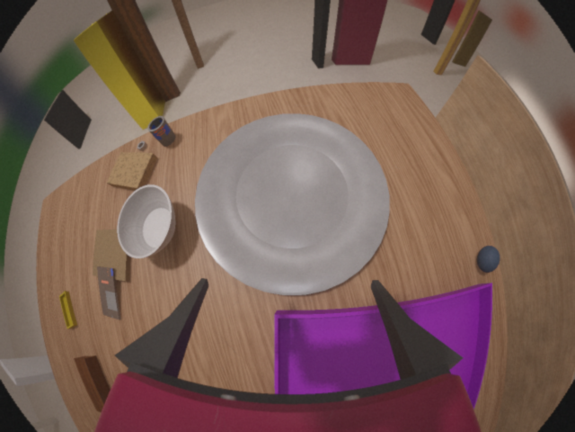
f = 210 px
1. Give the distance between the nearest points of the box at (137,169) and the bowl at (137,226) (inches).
1.5
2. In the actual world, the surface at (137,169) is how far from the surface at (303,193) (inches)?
10.0
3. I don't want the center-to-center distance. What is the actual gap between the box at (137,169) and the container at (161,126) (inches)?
0.8
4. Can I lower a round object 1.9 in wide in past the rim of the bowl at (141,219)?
yes
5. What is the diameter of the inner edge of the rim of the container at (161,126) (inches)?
1.0
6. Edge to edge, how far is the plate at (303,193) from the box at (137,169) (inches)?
4.1
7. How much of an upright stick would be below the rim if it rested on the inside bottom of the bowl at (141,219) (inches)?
1.4
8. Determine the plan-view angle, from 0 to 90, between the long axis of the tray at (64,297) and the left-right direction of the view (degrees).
60
